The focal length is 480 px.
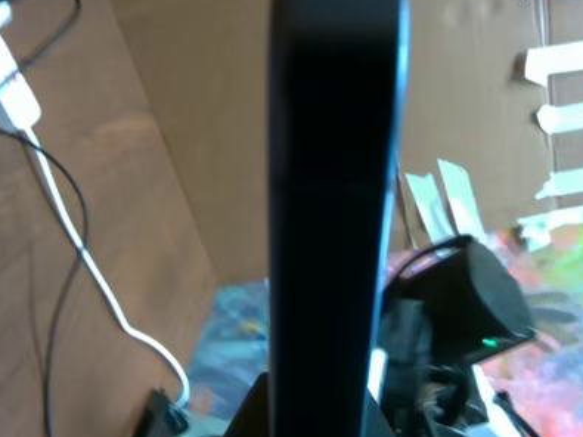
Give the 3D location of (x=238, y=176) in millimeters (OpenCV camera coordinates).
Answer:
(-110, -87, 998)

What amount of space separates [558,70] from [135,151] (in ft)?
2.580

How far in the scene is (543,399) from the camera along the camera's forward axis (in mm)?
1196

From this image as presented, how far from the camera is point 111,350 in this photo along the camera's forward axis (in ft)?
2.087

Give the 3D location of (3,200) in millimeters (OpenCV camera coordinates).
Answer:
(-307, -20, 512)

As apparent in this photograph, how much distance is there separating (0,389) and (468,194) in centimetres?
86.7

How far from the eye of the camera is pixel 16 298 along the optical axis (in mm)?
498

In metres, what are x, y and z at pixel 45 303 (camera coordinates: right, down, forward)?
(-0.277, 0.095, 0.537)

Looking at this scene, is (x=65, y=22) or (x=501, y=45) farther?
(x=501, y=45)

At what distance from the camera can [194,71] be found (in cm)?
92.3

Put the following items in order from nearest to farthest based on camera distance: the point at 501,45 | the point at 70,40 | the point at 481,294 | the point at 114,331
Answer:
the point at 481,294, the point at 114,331, the point at 70,40, the point at 501,45

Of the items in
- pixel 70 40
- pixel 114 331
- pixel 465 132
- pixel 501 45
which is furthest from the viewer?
pixel 465 132

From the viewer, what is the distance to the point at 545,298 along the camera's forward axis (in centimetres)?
107.8

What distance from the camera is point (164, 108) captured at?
950 mm

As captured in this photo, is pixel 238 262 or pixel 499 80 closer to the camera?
pixel 499 80

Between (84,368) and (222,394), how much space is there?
0.729 m

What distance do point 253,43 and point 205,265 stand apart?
18.27 inches

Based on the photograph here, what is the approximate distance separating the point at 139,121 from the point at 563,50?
0.788m

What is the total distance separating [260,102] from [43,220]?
19.52 inches

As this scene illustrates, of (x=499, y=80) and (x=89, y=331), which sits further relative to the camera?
(x=499, y=80)

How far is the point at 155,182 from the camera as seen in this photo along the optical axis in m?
0.887

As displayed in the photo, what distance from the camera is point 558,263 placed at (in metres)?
1.042

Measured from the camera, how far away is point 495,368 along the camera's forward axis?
1.155 m
